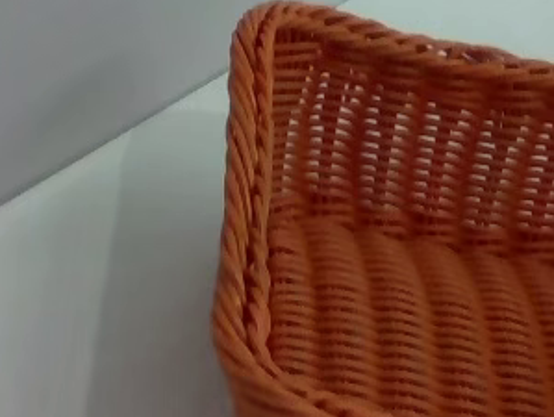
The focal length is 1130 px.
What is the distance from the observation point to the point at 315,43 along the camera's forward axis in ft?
1.493

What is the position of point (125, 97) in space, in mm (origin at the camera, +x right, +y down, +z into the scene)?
(-67, -49, 493)

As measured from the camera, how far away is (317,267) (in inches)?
18.43

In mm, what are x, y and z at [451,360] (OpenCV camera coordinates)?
(70, 61, 457)

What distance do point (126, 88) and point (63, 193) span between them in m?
0.054

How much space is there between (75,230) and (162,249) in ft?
0.120

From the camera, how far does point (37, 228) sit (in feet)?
1.503

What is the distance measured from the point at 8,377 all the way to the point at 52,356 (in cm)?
1.9

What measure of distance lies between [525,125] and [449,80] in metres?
0.042

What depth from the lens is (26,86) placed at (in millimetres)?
424

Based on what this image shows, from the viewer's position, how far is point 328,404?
32.7 centimetres

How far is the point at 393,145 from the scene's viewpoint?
0.487 metres

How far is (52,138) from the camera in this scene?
46.3 centimetres

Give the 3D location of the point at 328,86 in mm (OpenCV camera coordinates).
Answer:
(22, -51, 470)

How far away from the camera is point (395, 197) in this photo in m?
0.499

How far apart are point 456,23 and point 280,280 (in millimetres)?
280

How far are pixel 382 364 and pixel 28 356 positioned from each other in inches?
5.32

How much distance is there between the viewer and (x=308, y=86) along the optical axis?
0.467m
